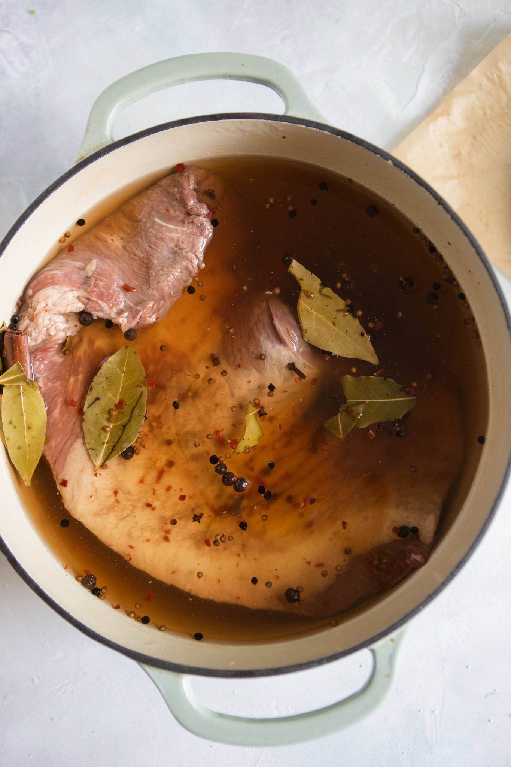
[INFO] the bay leaf @ (x=117, y=398) depth (from camera): 333 mm
[INFO] which farther the pot handle @ (x=280, y=725) or pixel (x=369, y=329): pixel (x=369, y=329)
[INFO] range the pot handle @ (x=280, y=725) to the bay leaf @ (x=117, y=398): 177 mm
[INFO] direct distance pixel (x=369, y=329)–pixel (x=377, y=479): 80 mm
[INFO] camera range to pixel (x=182, y=455): 343 mm
[INFO] pixel (x=100, y=27) depth from viewpoint: 359 mm
[INFO] pixel (x=377, y=479) distance to camera: 337 mm
